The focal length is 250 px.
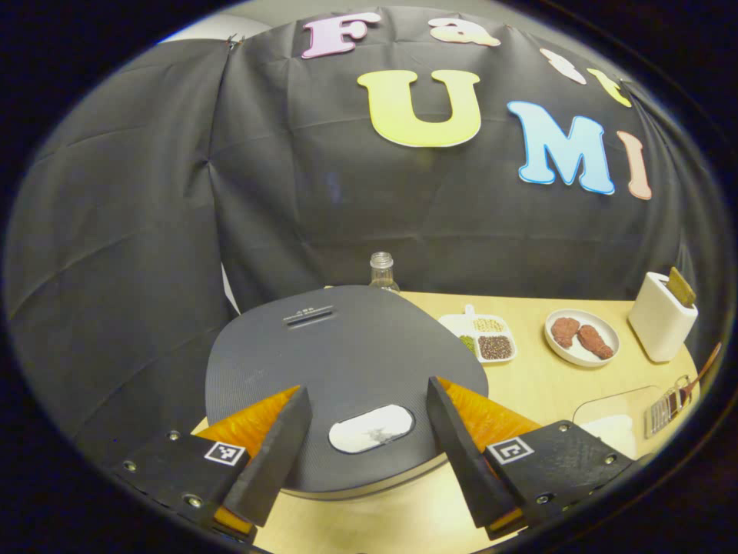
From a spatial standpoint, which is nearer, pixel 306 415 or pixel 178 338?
pixel 306 415

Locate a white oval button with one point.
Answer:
(371,428)

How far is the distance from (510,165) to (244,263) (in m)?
0.897

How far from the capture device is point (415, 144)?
0.575 metres

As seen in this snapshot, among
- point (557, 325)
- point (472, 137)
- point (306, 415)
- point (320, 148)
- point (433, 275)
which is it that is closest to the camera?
point (306, 415)

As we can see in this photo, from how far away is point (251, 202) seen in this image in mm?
691

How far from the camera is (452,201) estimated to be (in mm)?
625

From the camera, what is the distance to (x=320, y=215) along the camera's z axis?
2.298 ft

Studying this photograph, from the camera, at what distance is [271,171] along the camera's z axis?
2.124ft

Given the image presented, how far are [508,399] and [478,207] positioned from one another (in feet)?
1.808

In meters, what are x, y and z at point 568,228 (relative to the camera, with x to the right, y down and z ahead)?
(0.625, -0.176, 0.566)

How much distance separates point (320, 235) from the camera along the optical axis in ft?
2.392

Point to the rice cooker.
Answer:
(337,354)

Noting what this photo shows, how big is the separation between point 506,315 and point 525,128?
2.032 feet

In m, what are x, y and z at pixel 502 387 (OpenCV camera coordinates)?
(0.244, 0.227, 0.357)

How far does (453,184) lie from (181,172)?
81.4 cm

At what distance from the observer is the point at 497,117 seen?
0.483 m

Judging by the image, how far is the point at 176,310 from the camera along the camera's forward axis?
1.792ft

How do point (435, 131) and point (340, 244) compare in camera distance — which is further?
point (340, 244)
